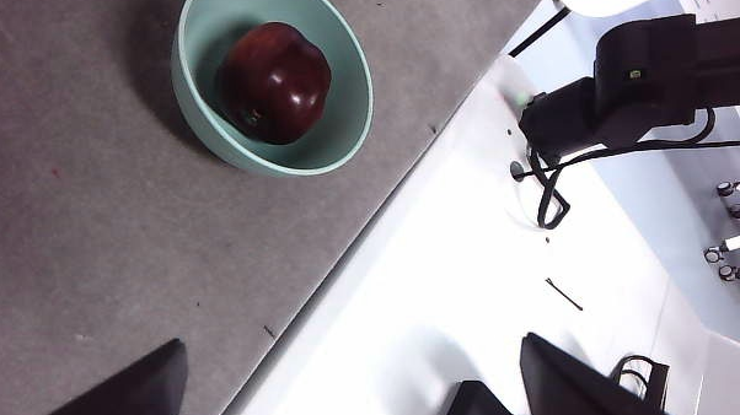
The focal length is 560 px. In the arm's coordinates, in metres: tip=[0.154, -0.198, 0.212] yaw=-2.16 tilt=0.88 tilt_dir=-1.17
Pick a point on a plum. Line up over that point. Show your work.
Plum: pixel (275, 84)
Where the gripper would land: (137, 389)
Offset right in the picture ≈ 0.040 m
Offset up in the picture ≈ 0.160 m
Picture right, in the arm's axes = (cos(yaw), sin(yaw)) = (cos(-2.16), sin(-2.16)) = (-0.556, -0.831)
Picture up, in the arm's axes = (-sin(yaw), cos(yaw)) = (0.831, -0.556)
Move = offset right × picture right + offset up × picture up = 0.040 × (-0.556, -0.831) + 0.160 × (0.831, -0.556) = (0.111, -0.122) m
New position = tip + move = (0.154, -0.198) + (0.111, -0.122) = (0.265, -0.320) m
Length of the move = √(0.111² + (-0.122)²) = 0.165 m
Lined up before the move (within 0.02 m)? 0.165 ≥ 0.02, so no
